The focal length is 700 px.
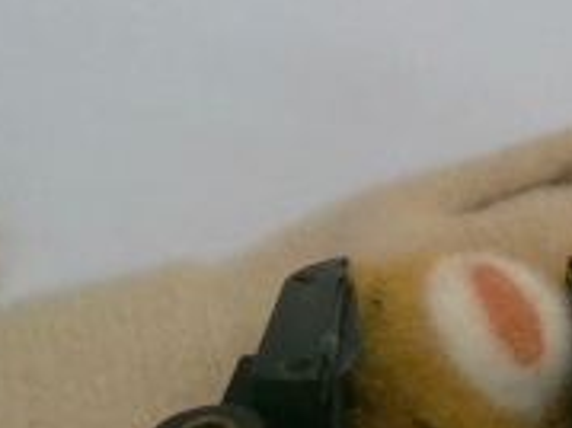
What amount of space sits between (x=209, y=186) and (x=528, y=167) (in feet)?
0.26

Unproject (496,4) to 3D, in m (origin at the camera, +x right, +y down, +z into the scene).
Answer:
(0.062, -0.062, 0.203)

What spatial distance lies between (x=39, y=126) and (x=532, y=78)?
0.13m

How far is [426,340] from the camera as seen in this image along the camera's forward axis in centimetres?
7.9

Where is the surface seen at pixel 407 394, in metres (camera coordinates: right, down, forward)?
(0.014, 0.021, 0.079)

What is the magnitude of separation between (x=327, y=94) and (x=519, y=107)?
0.167 ft

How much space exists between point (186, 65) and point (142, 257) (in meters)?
0.06

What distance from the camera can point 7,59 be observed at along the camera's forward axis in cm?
20.4

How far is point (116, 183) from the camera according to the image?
17.6 centimetres

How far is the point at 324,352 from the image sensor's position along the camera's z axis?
0.241 feet

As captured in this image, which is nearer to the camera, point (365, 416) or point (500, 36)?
point (365, 416)

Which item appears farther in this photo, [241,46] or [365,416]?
[241,46]

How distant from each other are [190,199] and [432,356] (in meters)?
0.10

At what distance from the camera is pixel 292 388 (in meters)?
0.07

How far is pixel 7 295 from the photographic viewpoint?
0.16 metres

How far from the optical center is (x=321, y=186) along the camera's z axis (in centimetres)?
17.0

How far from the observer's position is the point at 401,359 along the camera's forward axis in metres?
0.08

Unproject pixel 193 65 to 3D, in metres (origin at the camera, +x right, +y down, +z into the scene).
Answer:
(-0.024, -0.040, 0.198)

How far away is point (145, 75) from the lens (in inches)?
7.75

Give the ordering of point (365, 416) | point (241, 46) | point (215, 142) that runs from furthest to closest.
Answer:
point (241, 46), point (215, 142), point (365, 416)

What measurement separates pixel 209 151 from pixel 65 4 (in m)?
0.07

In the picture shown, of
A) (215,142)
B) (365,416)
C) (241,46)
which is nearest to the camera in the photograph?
(365,416)
